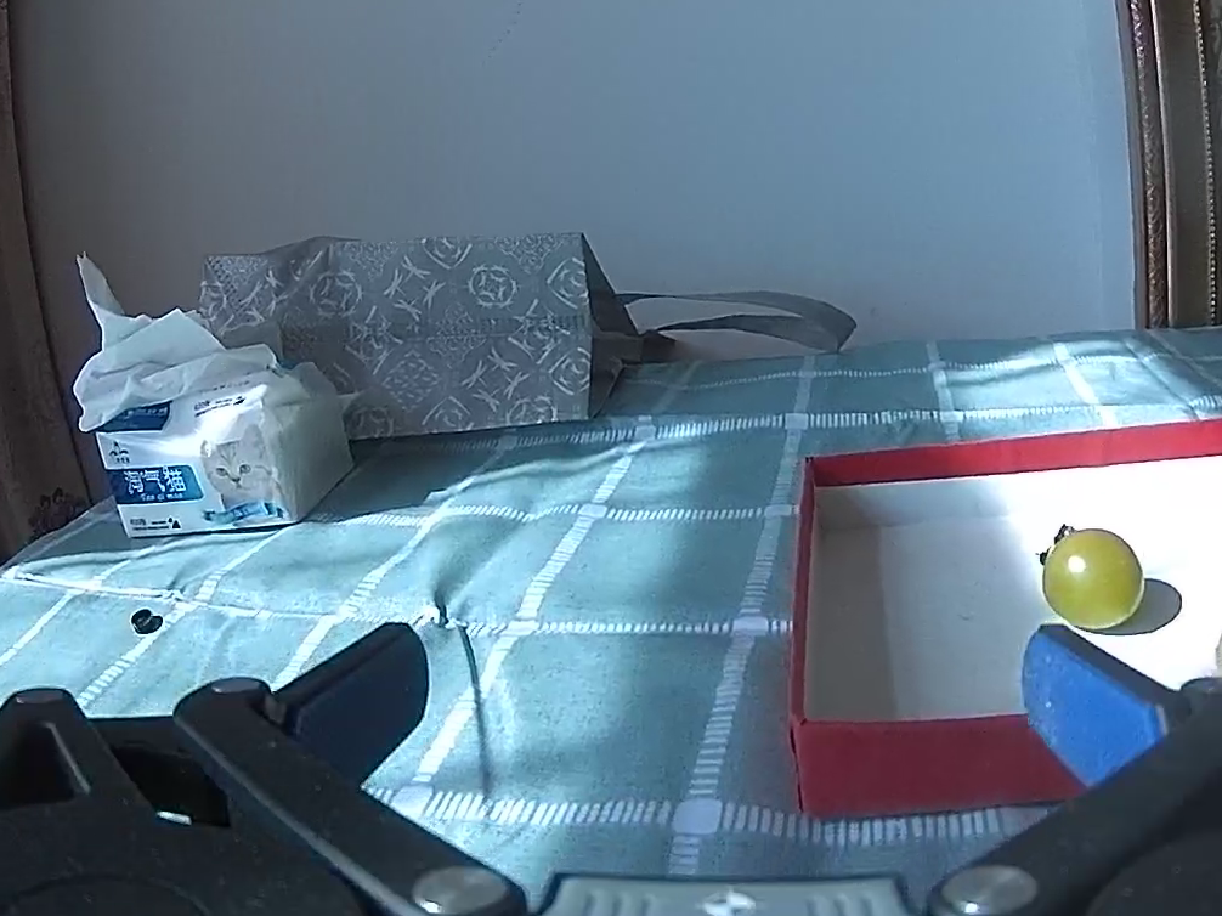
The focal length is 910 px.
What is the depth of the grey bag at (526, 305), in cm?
56.4
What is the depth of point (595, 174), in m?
0.812
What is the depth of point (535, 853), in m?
0.221
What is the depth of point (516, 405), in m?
0.551
